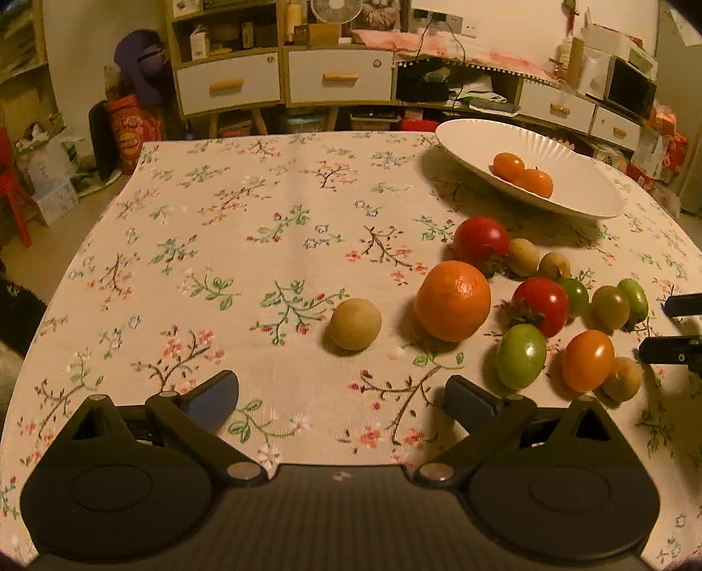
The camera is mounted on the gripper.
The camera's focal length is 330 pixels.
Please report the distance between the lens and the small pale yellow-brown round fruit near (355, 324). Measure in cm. 15.6
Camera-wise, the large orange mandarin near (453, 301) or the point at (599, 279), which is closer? large orange mandarin near (453, 301)
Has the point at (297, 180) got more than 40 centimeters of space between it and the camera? No.
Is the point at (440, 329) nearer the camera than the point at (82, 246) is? Yes.
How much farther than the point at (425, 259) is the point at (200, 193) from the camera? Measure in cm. 5.8
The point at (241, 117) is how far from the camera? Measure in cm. 103.9
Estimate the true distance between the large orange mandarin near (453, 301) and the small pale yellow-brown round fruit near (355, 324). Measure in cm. 4.8
